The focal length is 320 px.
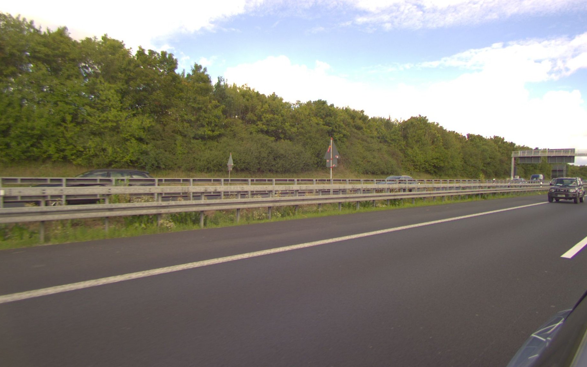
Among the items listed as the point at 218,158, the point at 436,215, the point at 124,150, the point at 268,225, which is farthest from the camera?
the point at 218,158

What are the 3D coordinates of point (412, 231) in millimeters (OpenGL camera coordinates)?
(3232, -1260, -8766)

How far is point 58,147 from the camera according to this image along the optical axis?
2478cm

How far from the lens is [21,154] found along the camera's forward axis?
22.7 m

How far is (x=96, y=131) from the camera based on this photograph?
26558mm

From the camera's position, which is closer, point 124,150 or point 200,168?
point 124,150

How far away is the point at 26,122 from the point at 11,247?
21.5 m

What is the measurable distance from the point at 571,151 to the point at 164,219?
103m

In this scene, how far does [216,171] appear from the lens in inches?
1305

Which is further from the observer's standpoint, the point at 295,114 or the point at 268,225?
the point at 295,114

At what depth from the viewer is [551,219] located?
11.9m

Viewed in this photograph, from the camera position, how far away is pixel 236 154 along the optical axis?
112 feet

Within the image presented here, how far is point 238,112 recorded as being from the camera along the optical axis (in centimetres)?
4224

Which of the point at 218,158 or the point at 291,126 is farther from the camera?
the point at 291,126

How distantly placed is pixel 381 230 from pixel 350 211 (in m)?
4.67

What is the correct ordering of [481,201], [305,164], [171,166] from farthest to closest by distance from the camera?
[305,164] > [171,166] > [481,201]

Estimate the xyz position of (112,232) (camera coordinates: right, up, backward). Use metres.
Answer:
(-4.41, -1.15, -7.68)

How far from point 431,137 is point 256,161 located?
165 feet

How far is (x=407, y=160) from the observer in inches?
2401

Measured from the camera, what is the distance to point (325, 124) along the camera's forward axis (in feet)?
164

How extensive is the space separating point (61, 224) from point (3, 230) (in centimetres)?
174

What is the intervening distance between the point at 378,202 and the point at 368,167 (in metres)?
34.2

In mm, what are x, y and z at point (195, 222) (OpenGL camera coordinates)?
(-3218, -1230, -10419)
